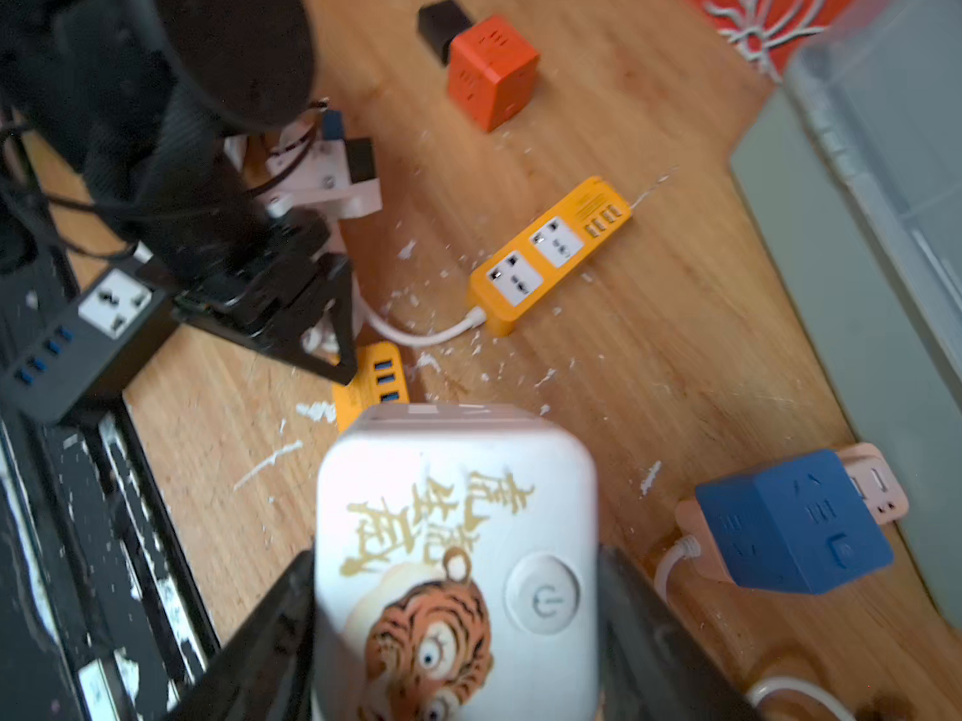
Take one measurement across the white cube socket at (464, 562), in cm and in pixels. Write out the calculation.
Actual span ≈ 5.3 cm
Edges: (314, 562), (598, 562)
Apparent span = 598 - 314 = 284 px
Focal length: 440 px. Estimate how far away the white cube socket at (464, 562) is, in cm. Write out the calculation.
Distance from the camera = focal length × actual span / apparent span = 440 × 5.3 / 284 = 8.2 cm
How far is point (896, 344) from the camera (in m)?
0.311
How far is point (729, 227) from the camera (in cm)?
42.2
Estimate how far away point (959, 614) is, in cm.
29.9
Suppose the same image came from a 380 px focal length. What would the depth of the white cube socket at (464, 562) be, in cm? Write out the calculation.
Distance from the camera = focal length × actual span / apparent span = 380 × 5.3 / 284 = 7.1 cm
